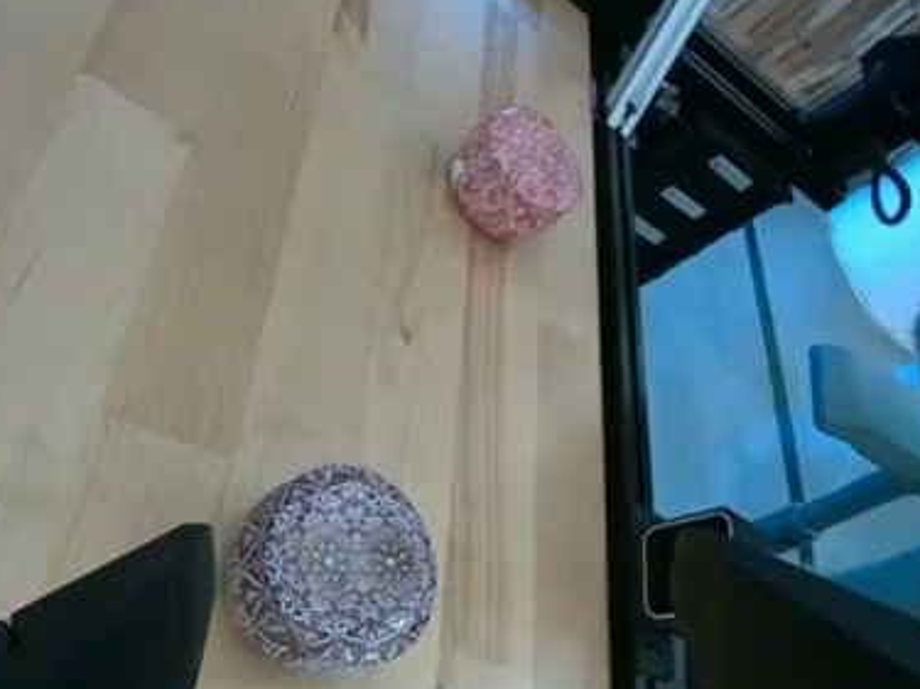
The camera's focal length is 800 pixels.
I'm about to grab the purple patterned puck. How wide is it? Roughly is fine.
66 mm.
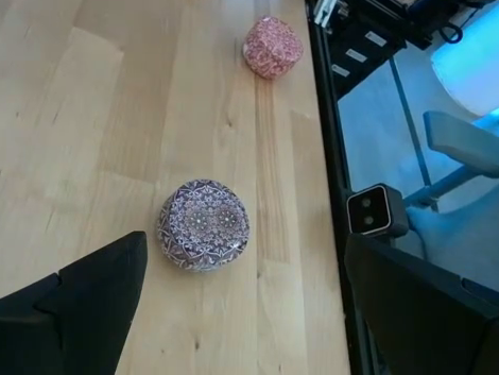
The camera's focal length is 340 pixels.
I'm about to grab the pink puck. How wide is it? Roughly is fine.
68 mm.
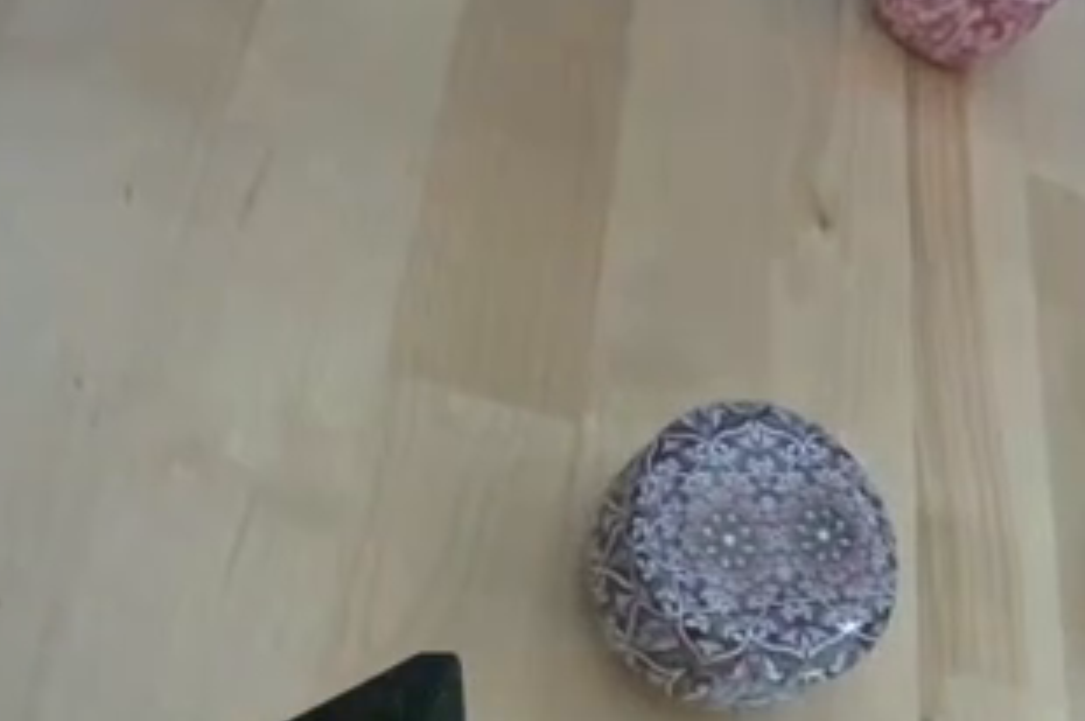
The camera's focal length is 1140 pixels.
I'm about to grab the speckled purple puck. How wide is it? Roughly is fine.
67 mm.
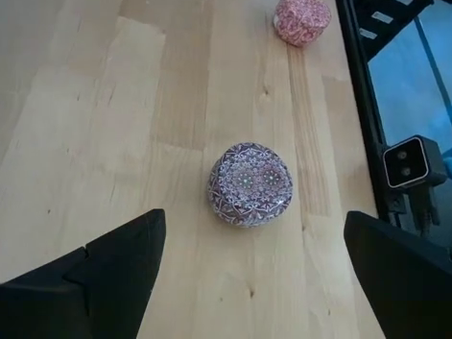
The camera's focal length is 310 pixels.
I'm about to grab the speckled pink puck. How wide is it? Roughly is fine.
66 mm.
